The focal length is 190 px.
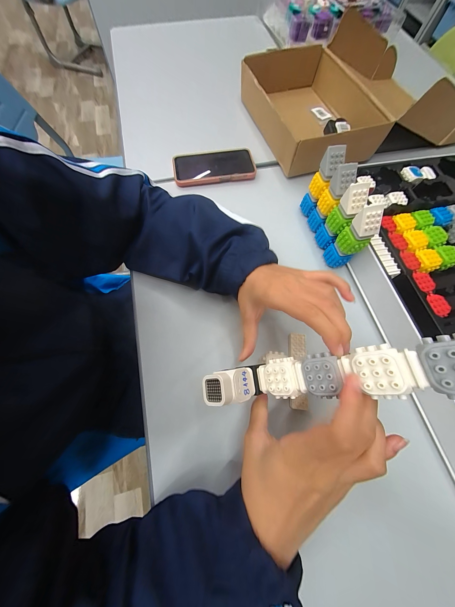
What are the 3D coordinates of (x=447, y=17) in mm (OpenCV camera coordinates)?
(1318, -1712, 1150)

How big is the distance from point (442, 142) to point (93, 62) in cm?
241.1

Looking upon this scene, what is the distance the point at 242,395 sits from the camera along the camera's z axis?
180mm

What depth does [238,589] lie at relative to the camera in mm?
140

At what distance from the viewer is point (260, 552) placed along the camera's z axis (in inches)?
5.58

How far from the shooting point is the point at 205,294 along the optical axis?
1.043 feet

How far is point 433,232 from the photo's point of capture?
0.323 m

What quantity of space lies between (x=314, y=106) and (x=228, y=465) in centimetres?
76.4

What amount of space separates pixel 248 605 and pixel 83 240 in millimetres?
382

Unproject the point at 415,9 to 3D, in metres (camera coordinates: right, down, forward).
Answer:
(1.267, -1.983, 1.294)

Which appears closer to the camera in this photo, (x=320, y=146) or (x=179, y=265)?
(x=179, y=265)

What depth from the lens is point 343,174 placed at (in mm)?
273

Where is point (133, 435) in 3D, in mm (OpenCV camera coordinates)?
(-182, 258, 374)

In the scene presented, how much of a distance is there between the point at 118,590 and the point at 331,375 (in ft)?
0.909

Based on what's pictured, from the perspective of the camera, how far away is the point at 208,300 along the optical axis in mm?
318

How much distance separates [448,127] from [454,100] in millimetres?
58

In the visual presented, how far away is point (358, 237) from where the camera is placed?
0.871 feet

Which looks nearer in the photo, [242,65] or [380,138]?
[380,138]

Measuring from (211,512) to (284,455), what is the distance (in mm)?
91

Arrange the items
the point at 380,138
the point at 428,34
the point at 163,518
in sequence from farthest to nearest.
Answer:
1. the point at 428,34
2. the point at 380,138
3. the point at 163,518

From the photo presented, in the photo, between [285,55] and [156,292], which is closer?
[156,292]

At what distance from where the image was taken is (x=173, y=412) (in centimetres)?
26.3

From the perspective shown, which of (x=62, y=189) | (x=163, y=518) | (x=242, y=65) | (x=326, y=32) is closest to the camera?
(x=163, y=518)
